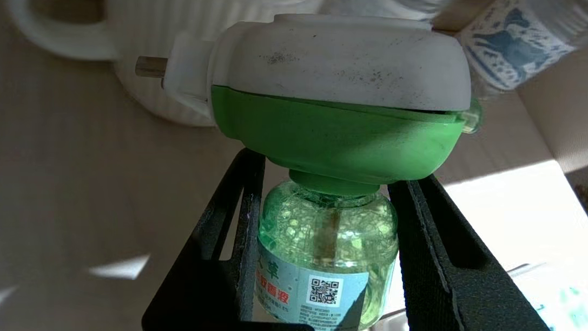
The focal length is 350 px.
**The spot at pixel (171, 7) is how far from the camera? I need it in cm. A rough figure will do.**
13 centimeters

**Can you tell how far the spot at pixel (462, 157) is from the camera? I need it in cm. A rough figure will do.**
28 centimeters

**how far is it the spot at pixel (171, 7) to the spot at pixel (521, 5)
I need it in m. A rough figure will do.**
0.25 meters

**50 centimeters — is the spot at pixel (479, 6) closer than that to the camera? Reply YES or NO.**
YES

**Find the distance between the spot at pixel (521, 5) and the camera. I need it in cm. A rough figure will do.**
25 centimeters

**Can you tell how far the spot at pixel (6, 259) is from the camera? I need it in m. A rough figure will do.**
0.14 meters

